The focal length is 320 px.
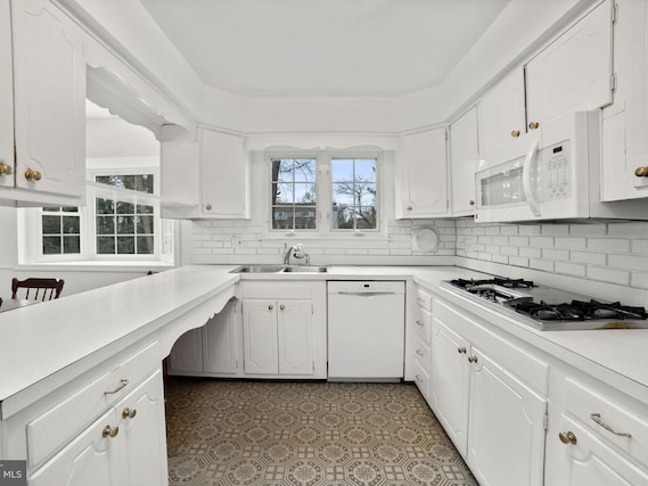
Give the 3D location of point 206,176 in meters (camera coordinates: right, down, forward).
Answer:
(-1.03, -0.58, 2.78)

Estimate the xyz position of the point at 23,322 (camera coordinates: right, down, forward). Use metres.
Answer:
(-1.15, 0.30, 1.19)

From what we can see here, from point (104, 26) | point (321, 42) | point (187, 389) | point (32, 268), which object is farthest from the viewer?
point (32, 268)

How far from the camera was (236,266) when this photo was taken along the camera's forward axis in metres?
3.03

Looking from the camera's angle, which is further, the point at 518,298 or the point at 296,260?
the point at 296,260

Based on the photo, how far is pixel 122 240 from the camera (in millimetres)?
3444

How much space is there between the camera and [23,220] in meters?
3.15

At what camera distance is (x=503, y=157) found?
5.51 ft

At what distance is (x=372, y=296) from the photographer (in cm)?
259

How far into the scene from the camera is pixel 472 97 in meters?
2.26

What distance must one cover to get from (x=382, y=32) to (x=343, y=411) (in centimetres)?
250

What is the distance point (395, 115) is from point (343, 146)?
0.53 meters

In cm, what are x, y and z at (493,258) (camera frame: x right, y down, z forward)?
(129, 12, 253)

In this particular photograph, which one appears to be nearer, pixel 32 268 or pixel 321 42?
pixel 321 42

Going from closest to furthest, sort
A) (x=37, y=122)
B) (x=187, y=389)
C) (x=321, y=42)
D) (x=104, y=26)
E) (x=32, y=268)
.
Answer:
(x=37, y=122) → (x=104, y=26) → (x=321, y=42) → (x=187, y=389) → (x=32, y=268)

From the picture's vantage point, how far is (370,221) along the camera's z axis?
3.33 m

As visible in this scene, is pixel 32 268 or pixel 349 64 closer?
pixel 349 64

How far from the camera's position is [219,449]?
72.6 inches

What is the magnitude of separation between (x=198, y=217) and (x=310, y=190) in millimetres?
1141

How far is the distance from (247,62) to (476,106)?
5.41ft

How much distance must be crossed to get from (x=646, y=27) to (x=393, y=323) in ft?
6.83

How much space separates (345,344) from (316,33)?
7.28ft

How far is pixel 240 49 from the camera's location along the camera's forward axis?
2.17 m
